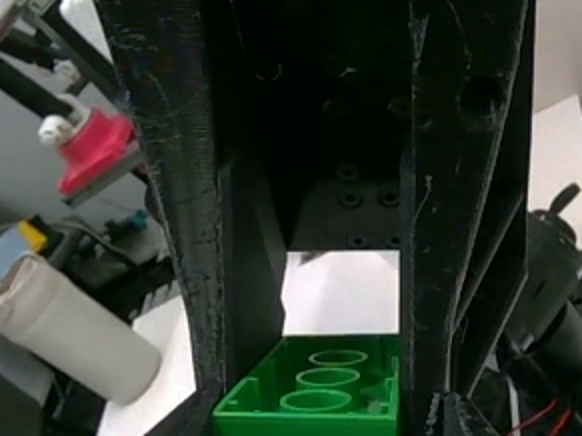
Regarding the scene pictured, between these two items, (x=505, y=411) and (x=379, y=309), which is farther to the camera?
(x=379, y=309)

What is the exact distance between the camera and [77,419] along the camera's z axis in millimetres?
2381

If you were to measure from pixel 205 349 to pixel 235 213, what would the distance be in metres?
0.027

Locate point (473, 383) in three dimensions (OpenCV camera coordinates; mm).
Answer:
(40, 36, 169)

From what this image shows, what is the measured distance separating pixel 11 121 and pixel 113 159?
137.6 centimetres

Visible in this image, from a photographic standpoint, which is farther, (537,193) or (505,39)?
(537,193)

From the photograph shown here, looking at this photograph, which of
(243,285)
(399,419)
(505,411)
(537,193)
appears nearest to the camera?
(399,419)

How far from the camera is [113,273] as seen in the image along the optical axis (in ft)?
9.327

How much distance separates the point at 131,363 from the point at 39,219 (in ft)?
6.955

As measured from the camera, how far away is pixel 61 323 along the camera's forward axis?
2.688 feet

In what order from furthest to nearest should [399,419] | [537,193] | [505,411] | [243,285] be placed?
[537,193]
[505,411]
[243,285]
[399,419]

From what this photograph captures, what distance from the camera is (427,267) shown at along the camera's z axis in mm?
142

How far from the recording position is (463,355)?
171mm

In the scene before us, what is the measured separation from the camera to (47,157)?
2.704 metres

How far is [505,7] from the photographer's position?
0.449ft

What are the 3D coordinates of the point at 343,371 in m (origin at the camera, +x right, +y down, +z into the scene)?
(0.011, 0.031, 0.158)

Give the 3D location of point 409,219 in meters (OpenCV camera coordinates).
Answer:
(0.022, 0.000, 0.146)

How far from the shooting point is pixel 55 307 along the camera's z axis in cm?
81.4

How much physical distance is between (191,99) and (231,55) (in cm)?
1.7

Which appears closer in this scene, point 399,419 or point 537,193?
point 399,419

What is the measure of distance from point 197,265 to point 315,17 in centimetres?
5.7

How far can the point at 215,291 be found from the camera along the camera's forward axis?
153mm

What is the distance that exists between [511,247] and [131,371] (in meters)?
0.734
